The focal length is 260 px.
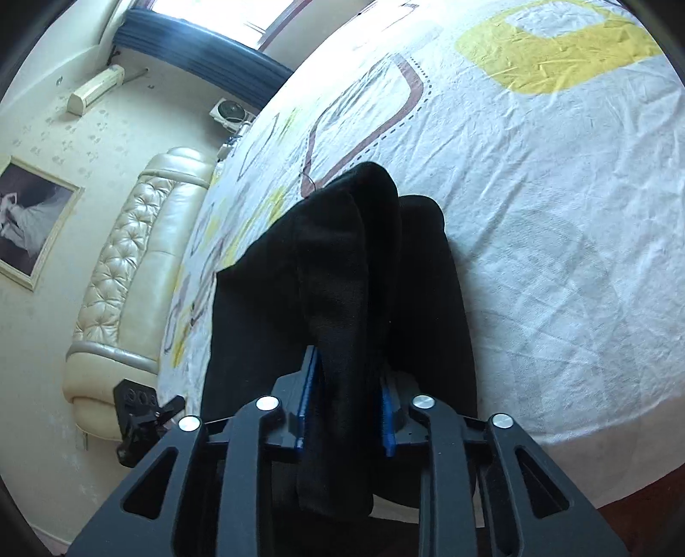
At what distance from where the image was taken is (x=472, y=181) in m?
0.14

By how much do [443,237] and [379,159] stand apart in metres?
0.14

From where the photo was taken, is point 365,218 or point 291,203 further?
point 291,203

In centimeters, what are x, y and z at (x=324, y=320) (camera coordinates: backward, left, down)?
(-10.9, 0.8, 1.7)

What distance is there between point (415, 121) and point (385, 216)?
0.16m

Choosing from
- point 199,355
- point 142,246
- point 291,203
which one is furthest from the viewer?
point 142,246

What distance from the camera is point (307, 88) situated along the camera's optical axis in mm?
629

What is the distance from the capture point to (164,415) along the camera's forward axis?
21.1 cm

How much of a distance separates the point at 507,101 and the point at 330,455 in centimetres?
24.4

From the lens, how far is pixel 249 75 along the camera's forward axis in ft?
6.90

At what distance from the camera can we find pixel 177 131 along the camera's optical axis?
1.88 metres

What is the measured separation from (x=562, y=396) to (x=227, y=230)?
701 millimetres

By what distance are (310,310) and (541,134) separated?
6.73 inches

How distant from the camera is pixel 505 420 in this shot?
0.06m

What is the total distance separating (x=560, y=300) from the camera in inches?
3.41

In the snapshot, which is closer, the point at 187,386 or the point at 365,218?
the point at 365,218

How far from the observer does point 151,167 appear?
1392 mm

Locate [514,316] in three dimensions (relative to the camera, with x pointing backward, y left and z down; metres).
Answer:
(-0.102, -0.080, 0.017)

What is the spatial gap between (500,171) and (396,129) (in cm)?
13.3

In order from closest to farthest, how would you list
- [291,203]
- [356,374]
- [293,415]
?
[293,415] → [356,374] → [291,203]

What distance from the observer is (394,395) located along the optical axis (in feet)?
0.26

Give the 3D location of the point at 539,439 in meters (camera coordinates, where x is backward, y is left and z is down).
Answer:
(-0.072, -0.084, 0.068)

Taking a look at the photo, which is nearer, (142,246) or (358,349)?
(358,349)
